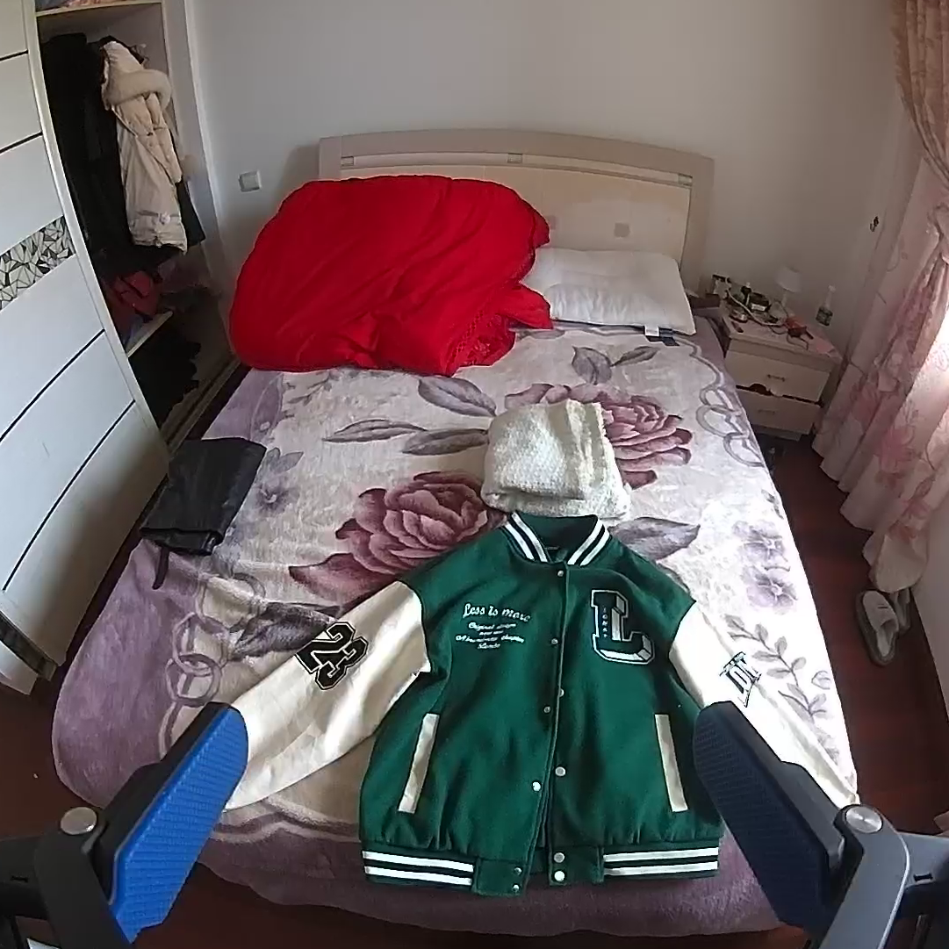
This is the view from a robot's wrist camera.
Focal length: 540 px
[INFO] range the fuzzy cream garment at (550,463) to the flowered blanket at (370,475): 0.373 m.
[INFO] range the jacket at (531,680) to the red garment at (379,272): 1.111 m.
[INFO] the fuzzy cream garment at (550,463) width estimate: 0.252 m.
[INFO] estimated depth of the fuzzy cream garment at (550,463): 0.995 m.
